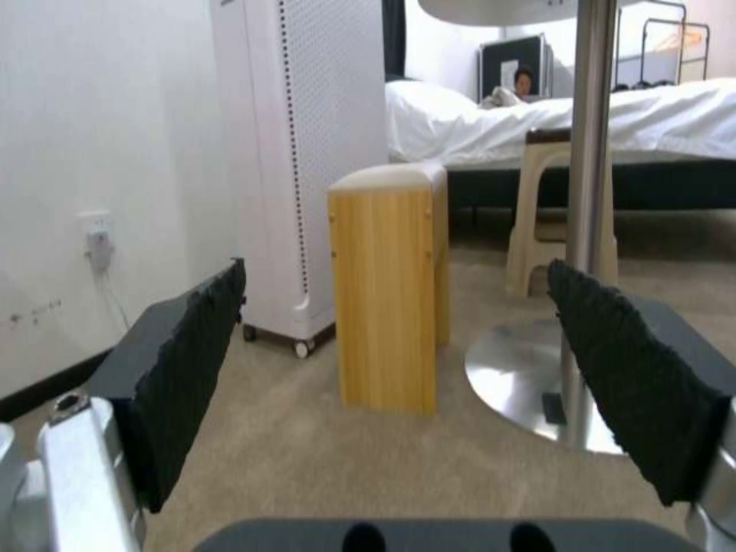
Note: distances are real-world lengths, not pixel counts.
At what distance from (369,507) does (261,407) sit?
15.62 inches

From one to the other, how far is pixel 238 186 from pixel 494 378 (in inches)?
33.44

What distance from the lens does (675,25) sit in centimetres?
368.0

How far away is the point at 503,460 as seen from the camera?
0.731 meters

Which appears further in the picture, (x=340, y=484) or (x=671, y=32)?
(x=671, y=32)

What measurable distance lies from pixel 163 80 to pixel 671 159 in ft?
6.604

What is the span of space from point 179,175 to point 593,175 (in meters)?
1.347

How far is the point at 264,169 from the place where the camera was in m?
1.073

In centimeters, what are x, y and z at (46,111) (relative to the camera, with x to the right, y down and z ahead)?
(-92.0, -34.5, 104.4)

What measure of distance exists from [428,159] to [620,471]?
61.53 inches

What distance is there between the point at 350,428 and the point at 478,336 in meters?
0.526

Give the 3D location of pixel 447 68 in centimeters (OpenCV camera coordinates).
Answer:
(74.5, -152.0, 366.3)

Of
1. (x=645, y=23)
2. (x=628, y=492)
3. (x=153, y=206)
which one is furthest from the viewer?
(x=645, y=23)

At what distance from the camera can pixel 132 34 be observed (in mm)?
1225

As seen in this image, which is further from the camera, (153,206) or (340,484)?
(153,206)

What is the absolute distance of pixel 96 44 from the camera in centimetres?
114.0

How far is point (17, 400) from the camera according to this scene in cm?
100.6

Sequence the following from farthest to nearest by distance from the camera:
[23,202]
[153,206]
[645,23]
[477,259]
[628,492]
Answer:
1. [645,23]
2. [477,259]
3. [153,206]
4. [23,202]
5. [628,492]

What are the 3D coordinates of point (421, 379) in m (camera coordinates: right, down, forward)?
(0.114, 0.180, 0.850)

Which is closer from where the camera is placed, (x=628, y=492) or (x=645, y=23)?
(x=628, y=492)

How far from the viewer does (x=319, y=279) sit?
1152mm

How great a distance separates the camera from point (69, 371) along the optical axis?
1.112 m

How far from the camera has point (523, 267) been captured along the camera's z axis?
1427 mm
